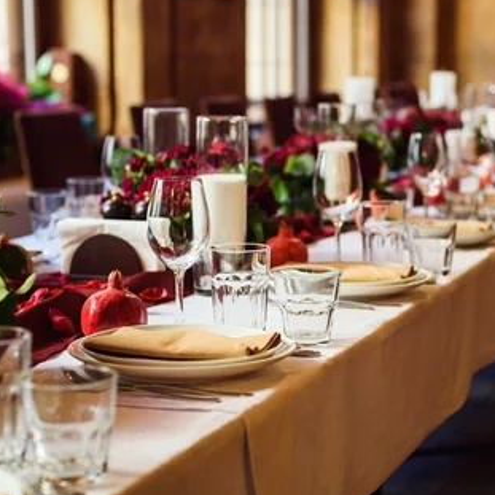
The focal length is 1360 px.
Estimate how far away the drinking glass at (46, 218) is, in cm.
282.6
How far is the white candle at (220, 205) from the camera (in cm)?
228.3
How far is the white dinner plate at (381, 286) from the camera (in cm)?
217.5
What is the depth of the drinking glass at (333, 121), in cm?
375.4
